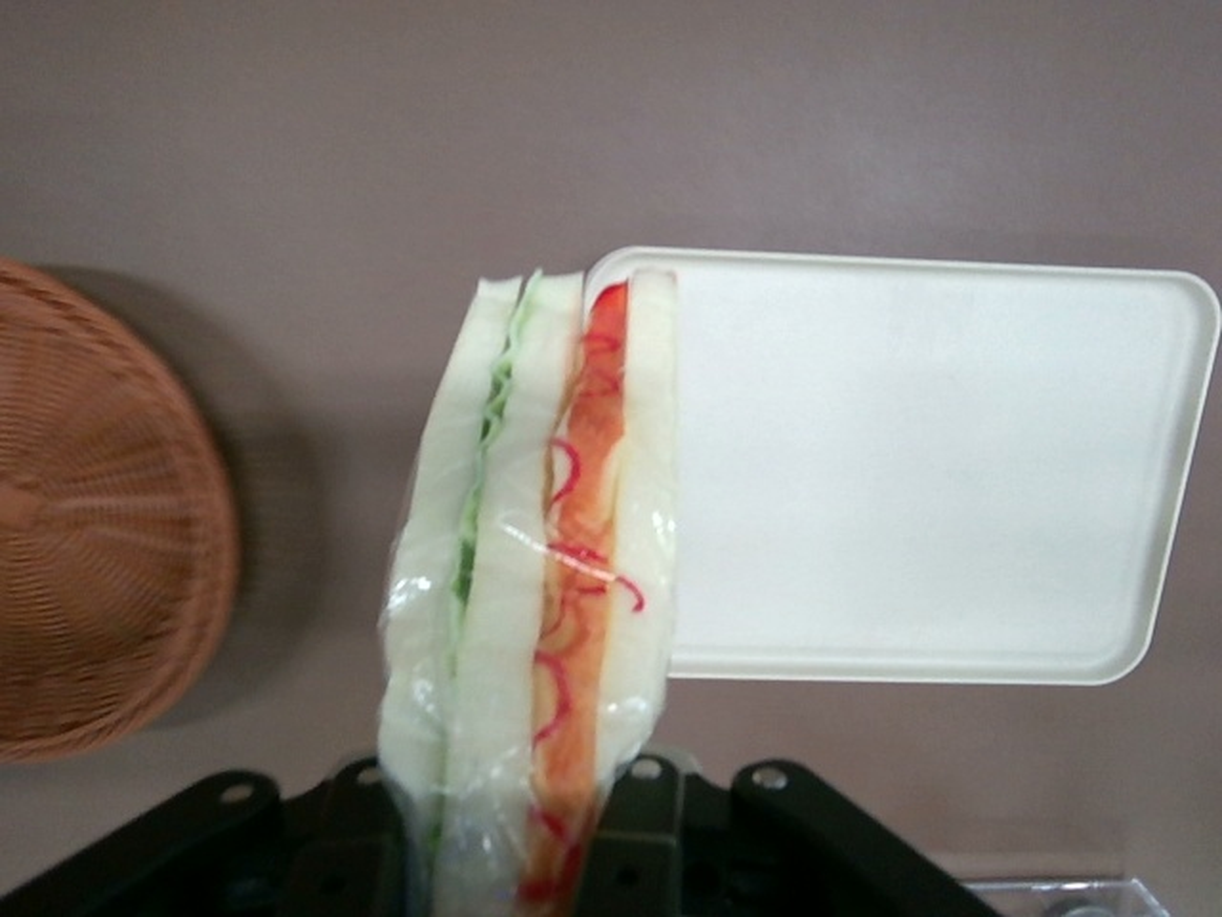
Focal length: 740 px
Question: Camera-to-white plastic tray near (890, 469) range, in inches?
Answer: 18.3

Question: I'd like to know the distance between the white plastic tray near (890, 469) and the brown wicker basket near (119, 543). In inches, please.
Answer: 18.9

